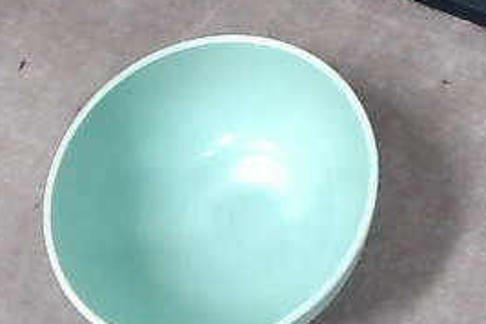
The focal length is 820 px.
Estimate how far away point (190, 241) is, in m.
0.33
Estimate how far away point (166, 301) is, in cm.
31.4
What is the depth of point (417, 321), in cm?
29.9
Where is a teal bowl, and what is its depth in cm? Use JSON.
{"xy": [213, 181], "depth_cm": 33.3}
